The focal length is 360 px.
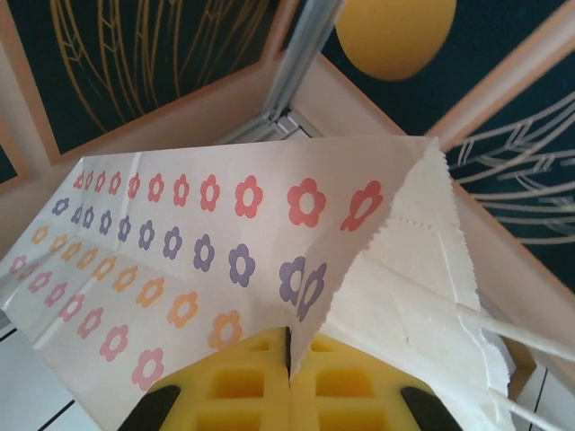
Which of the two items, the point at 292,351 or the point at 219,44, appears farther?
the point at 219,44

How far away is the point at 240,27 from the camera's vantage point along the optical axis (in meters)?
0.430

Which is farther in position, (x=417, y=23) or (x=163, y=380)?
(x=417, y=23)

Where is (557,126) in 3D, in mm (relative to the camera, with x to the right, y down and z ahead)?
(332, -112, 429)

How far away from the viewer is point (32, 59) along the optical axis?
26.3 centimetres

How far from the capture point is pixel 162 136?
1.554 feet

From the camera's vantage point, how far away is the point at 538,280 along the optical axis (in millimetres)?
560

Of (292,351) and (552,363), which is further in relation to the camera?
(552,363)

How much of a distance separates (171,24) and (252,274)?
1.016 feet

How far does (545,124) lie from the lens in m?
0.436

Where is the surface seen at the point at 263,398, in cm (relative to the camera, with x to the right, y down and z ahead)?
(-0.4, 3.1, 6.1)

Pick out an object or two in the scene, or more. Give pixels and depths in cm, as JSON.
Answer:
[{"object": "paper bag", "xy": [207, 233], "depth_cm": 15.8}]

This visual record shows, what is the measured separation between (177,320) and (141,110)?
1.076 ft

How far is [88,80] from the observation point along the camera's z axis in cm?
31.7

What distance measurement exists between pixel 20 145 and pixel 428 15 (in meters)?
0.483

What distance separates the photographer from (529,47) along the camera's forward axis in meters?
0.403

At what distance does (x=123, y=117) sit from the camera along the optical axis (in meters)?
0.392

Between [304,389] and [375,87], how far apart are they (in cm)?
56.2
